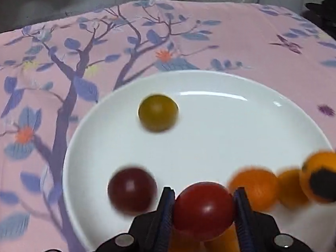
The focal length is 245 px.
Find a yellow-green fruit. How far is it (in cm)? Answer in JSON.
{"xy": [157, 113], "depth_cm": 23.9}
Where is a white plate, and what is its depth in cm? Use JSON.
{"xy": [230, 120], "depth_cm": 28.0}
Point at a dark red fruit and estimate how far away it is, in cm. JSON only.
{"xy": [132, 190], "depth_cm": 16.9}
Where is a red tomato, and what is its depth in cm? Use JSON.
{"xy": [203, 210], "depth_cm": 10.7}
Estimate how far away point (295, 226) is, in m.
0.20
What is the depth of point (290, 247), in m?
0.07
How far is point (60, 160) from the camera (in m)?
0.22
